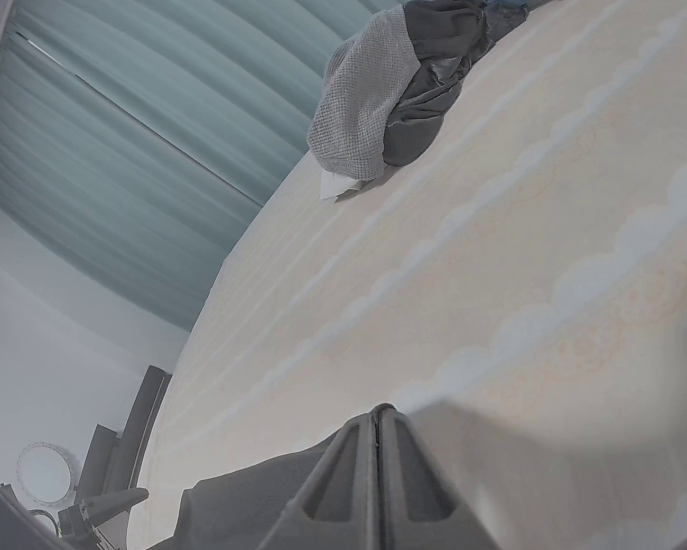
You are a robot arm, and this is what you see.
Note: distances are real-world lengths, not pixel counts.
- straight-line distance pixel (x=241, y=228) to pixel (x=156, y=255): 79 cm.
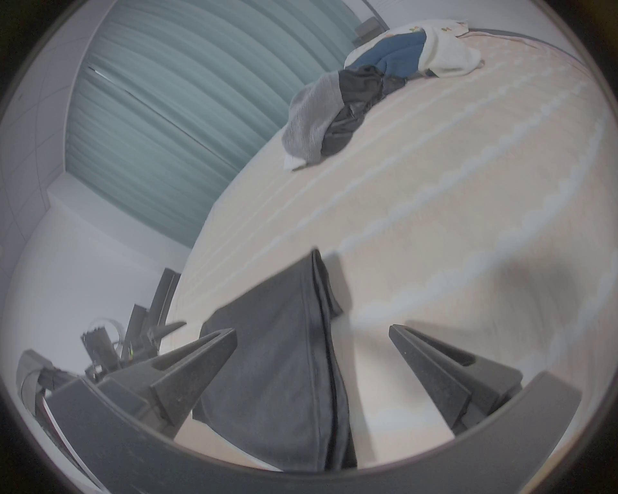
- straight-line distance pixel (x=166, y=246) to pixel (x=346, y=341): 285 cm.
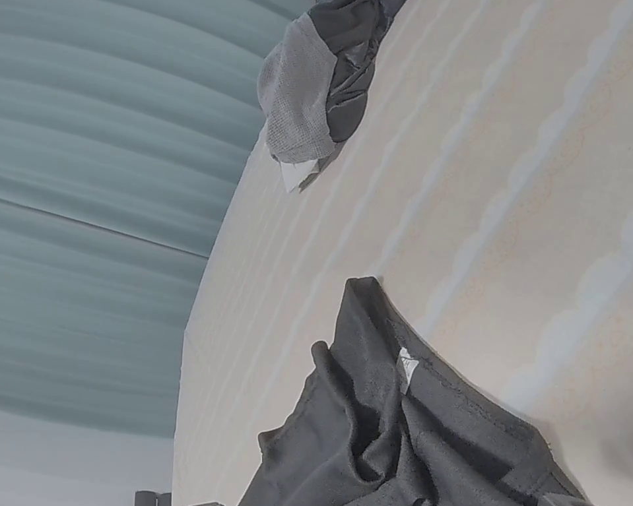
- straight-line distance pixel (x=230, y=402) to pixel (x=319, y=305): 31 cm.
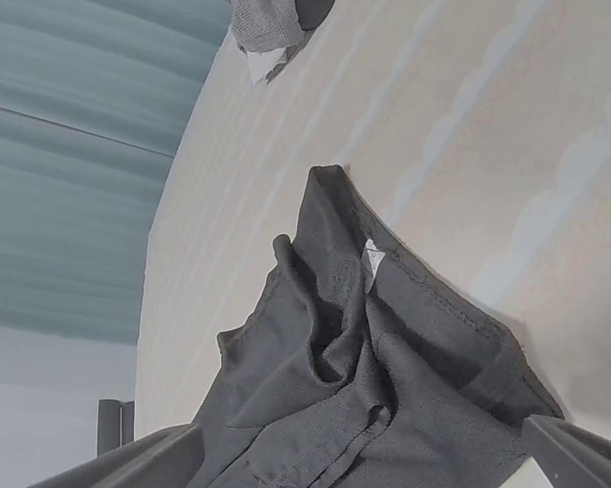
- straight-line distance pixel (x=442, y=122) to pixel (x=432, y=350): 11 cm.
